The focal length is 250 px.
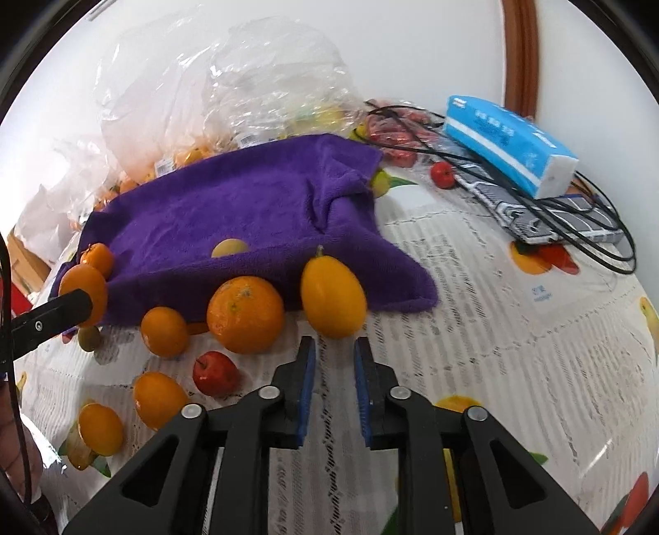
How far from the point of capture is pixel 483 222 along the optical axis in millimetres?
183

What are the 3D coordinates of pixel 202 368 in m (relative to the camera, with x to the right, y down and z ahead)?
(-0.066, 0.045, 0.109)

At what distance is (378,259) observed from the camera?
13.4cm

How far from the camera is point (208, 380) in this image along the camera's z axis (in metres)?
0.11

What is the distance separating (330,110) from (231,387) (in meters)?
0.28

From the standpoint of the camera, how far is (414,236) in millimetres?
183

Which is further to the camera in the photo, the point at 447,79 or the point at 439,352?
the point at 447,79

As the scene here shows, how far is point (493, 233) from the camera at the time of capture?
17.2cm

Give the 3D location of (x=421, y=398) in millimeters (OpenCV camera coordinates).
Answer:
(28, 39, 73)

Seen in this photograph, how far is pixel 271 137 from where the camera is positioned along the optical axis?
27.2cm

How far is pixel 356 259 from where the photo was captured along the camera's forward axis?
13.2cm

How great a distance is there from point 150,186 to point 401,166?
1.093 ft

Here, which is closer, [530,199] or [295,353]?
[295,353]

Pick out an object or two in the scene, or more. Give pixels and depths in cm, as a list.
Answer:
- purple towel (246, 214): 22.0 cm

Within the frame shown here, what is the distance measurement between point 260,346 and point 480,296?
132mm

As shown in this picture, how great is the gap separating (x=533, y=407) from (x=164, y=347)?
0.21 m

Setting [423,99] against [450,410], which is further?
[423,99]

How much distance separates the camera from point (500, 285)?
142 mm
